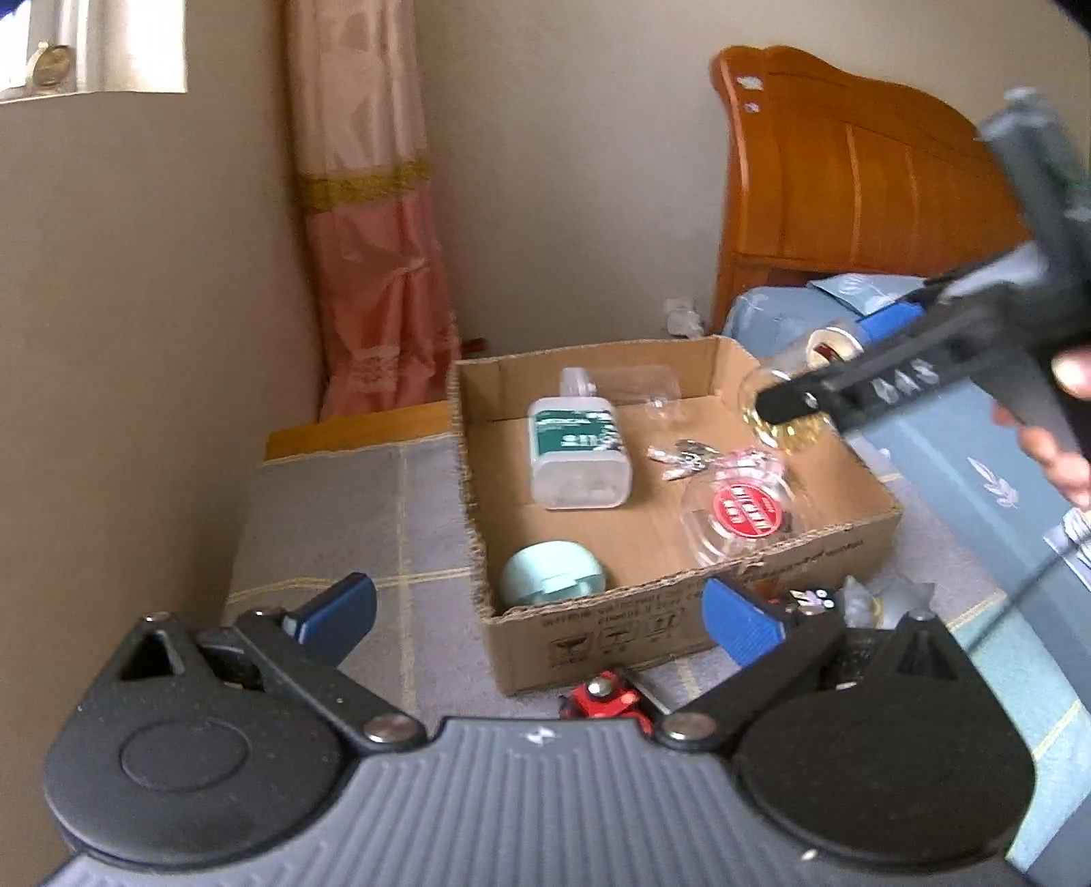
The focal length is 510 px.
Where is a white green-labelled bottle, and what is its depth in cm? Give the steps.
Location: (578, 453)
Edges: (529, 454), (626, 451)
Apparent size = √((626 - 529)² + (454 - 451)²) = 97 px
Real size ≈ 6.1 cm
Distance = focal length × real size / apparent size = 510 × 6.1 / 97 = 32.1 cm
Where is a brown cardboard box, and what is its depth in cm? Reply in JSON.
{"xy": [682, 614], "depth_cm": 23.4}
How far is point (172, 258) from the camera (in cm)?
33.8
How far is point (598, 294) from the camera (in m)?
1.225
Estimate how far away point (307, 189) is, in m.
0.665
